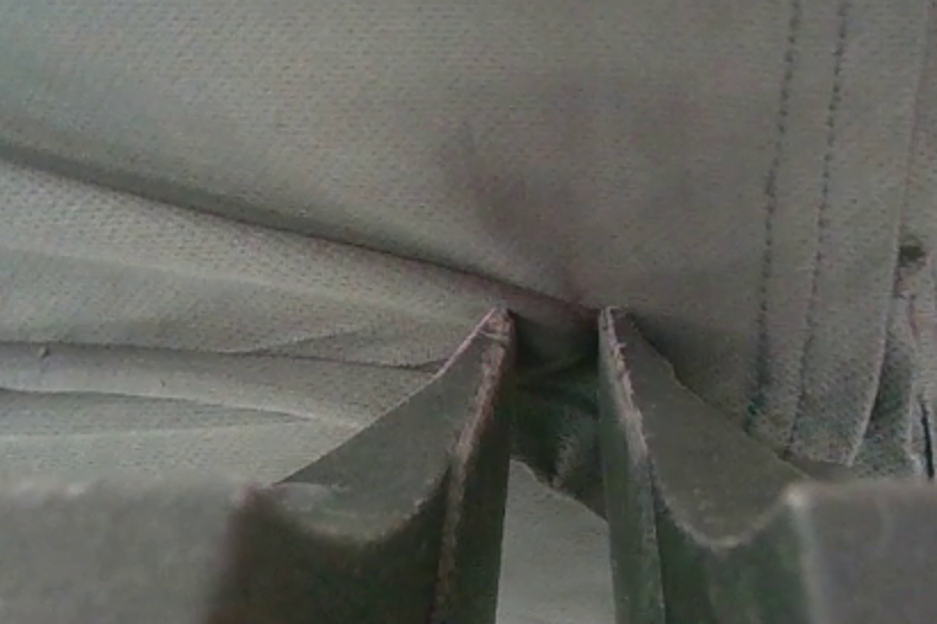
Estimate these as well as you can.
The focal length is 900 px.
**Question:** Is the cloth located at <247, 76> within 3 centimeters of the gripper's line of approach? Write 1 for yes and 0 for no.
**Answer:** 0

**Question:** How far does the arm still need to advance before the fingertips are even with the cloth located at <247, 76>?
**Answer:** 3.1 centimeters.

